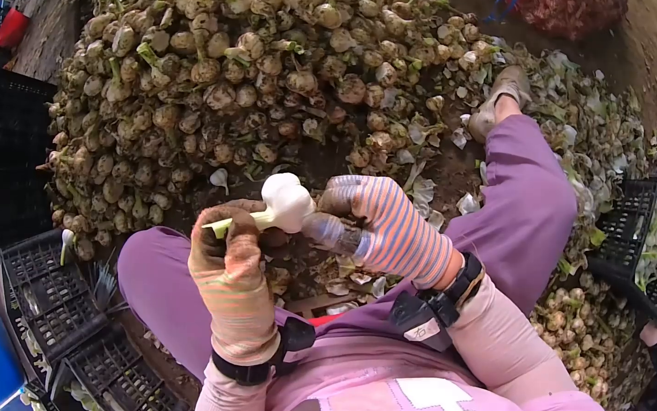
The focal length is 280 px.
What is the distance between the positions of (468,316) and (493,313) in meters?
0.032

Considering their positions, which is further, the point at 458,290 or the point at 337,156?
the point at 337,156

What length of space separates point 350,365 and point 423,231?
0.162m

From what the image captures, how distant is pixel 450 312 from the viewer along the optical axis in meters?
0.212

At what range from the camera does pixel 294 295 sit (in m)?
0.617

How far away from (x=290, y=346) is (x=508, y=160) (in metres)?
0.374

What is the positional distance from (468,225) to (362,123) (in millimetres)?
322

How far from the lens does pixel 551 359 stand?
0.637ft

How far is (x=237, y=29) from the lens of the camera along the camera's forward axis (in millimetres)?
422

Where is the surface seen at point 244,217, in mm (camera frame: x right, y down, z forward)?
(-63, 8, 206)

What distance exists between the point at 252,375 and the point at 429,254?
0.622ft

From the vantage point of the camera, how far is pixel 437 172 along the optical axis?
58.9cm

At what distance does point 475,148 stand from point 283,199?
54.0 cm

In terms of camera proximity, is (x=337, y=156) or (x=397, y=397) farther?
(x=337, y=156)

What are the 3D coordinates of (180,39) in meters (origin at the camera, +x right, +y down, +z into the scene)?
(-0.253, -0.280, 0.367)

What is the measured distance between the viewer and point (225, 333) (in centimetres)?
20.6

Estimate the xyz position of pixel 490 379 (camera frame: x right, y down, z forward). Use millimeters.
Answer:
(177, 194, 234)

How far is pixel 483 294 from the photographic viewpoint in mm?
219

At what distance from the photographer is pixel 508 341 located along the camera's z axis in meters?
0.210

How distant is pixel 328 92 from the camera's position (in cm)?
53.3
